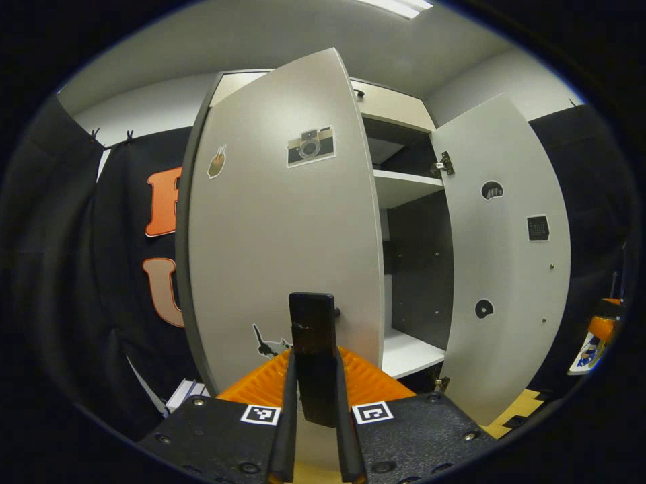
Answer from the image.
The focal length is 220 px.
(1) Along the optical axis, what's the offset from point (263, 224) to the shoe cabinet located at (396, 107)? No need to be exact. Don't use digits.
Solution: Eleven centimetres
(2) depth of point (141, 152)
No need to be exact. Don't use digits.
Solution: Fifty-one centimetres
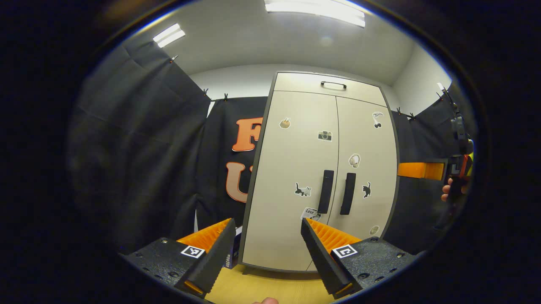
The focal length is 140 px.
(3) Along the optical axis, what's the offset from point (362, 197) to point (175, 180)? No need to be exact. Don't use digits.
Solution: Forty-two centimetres
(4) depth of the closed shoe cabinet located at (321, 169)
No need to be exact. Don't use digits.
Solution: Forty centimetres
